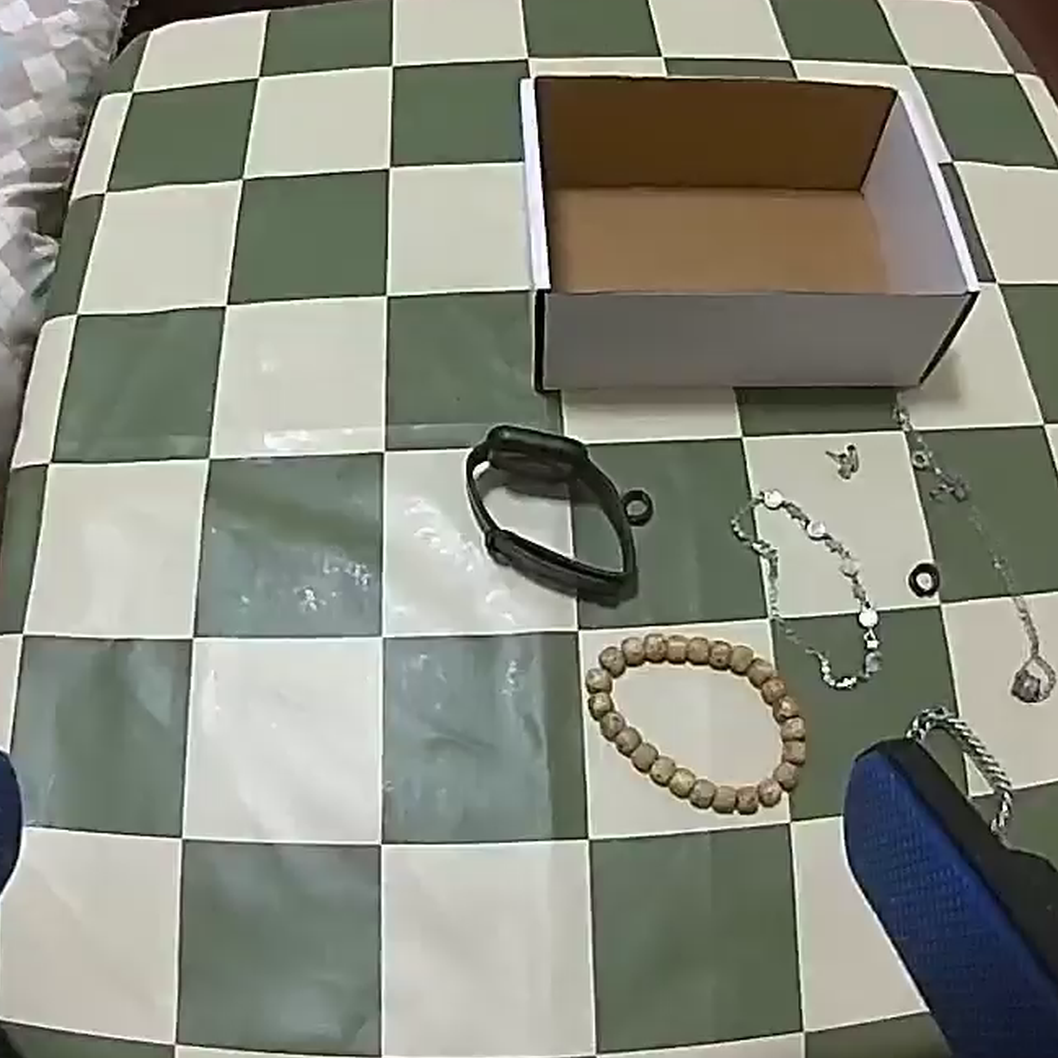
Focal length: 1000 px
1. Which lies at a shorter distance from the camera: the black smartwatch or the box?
the black smartwatch
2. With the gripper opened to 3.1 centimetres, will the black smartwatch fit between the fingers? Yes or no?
no
